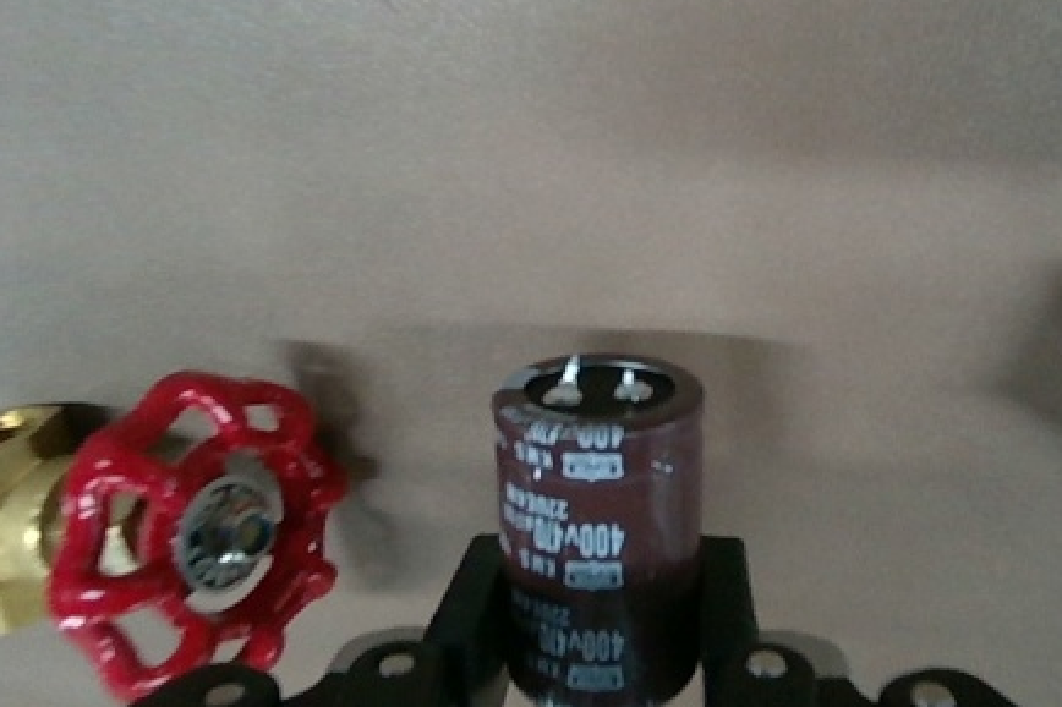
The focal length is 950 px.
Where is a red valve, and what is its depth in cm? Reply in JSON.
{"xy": [228, 514], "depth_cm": 14.7}
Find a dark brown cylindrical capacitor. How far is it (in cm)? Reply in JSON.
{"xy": [598, 429], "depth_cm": 12.3}
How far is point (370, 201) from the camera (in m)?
0.16
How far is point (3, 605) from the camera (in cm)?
16.4
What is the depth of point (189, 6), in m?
0.15
